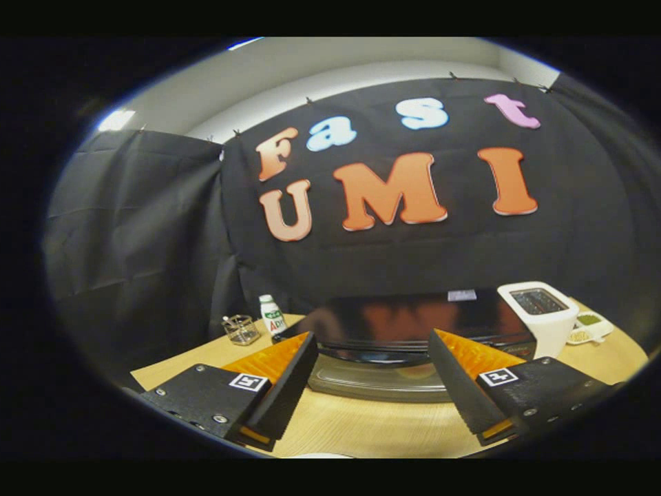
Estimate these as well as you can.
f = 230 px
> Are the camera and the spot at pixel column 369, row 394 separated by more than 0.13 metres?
yes
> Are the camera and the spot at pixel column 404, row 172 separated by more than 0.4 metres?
yes
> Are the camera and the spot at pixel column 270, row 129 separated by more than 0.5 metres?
yes
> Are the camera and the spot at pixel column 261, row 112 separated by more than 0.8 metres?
yes
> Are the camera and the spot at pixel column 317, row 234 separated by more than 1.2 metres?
no
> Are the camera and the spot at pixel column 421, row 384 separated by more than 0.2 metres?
yes
